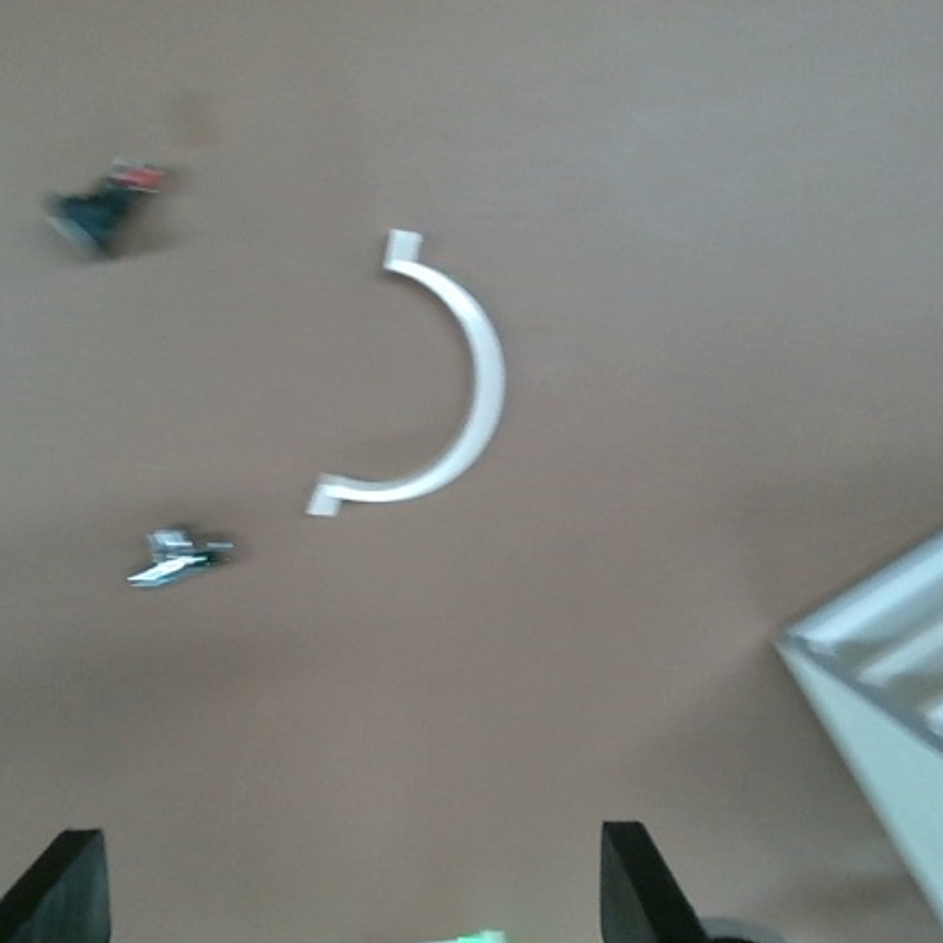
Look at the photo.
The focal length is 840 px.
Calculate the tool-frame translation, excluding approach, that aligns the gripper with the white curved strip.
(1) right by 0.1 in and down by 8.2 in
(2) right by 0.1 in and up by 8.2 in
(2)
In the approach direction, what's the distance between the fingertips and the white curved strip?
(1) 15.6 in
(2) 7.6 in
(1)
